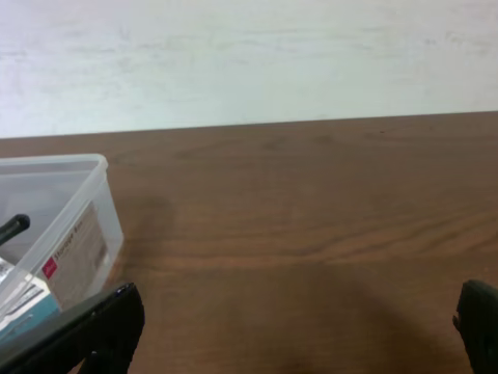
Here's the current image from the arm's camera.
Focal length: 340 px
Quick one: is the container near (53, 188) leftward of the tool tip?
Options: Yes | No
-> Yes
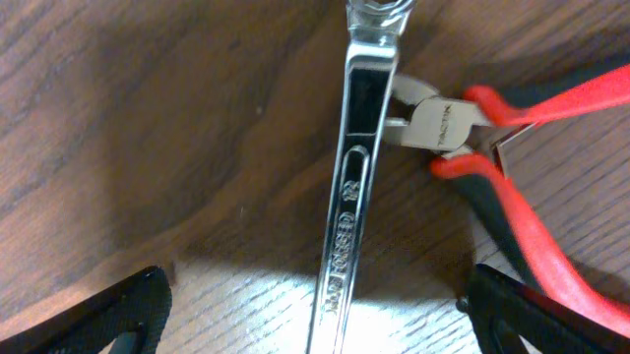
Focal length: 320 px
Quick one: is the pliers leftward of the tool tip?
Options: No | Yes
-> No
